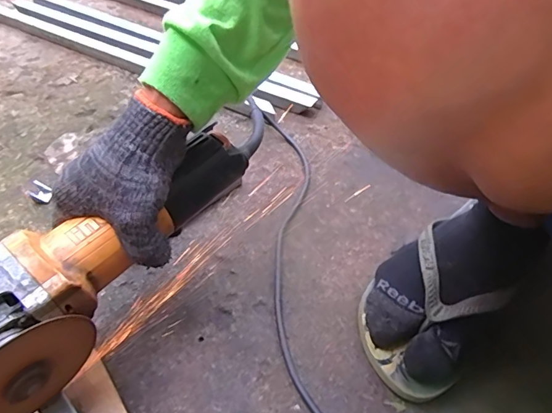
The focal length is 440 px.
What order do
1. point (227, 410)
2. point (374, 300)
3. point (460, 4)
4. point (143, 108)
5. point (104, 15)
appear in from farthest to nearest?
1. point (104, 15)
2. point (374, 300)
3. point (227, 410)
4. point (143, 108)
5. point (460, 4)

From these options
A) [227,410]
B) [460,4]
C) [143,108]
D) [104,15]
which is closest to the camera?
[460,4]

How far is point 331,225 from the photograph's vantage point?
492mm

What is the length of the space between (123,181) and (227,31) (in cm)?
13.0

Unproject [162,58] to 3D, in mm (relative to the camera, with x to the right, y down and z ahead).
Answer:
(-80, -104, 311)

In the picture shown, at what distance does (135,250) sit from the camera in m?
0.32

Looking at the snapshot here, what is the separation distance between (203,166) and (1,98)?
44.2 centimetres

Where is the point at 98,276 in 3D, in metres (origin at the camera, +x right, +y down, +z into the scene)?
(-0.130, 0.051, 0.318)

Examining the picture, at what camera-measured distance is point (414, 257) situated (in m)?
0.42

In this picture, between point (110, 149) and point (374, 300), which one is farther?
point (374, 300)

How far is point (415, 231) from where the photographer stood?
492 millimetres

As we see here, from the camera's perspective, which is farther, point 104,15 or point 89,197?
point 104,15

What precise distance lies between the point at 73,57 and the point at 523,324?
71.6 cm

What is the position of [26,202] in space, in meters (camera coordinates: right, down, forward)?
(-0.287, -0.004, 0.497)

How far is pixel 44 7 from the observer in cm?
78.2

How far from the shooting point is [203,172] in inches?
14.62

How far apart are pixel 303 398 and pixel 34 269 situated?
0.23 m

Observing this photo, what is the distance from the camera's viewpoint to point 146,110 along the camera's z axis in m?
0.31

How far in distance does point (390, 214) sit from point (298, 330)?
7.13 inches

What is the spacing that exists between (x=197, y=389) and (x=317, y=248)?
18.8cm

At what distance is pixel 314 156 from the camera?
57.0cm

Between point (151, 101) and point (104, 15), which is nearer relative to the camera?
point (151, 101)

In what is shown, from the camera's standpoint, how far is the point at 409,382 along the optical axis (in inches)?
14.27
